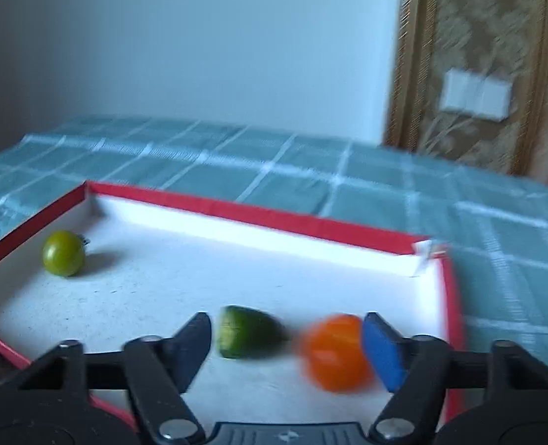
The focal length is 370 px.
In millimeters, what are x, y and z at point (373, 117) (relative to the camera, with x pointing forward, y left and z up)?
(815, -229, 244)

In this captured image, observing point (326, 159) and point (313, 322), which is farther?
point (326, 159)

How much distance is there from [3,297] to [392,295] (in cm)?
29.3

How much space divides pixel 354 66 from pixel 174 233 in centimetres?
64.2

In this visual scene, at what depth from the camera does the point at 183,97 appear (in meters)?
0.808

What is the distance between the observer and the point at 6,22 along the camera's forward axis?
682 millimetres

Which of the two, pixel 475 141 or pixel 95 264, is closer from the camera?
pixel 95 264

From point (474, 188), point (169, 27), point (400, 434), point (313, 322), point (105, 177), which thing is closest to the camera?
point (400, 434)

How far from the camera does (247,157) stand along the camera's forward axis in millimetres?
489

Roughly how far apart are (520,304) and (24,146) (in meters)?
0.715

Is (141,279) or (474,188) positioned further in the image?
(474,188)

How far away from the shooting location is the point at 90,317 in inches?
8.59

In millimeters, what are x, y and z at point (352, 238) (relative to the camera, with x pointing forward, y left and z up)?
(279, -60, -12)

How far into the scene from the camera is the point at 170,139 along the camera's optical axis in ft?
1.812

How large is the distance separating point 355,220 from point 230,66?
57.0 cm

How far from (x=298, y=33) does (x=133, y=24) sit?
1.253ft

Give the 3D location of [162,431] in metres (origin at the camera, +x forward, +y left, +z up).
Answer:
(0.055, 0.020, -0.036)

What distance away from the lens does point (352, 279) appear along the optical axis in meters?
0.269

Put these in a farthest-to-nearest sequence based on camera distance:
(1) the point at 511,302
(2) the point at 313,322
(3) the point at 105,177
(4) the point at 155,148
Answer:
(4) the point at 155,148, (3) the point at 105,177, (1) the point at 511,302, (2) the point at 313,322

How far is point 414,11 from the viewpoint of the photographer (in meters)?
0.624

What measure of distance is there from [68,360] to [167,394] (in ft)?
0.103

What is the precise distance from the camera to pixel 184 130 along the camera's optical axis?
23.28 inches

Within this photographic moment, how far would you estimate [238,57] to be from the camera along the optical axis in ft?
2.510
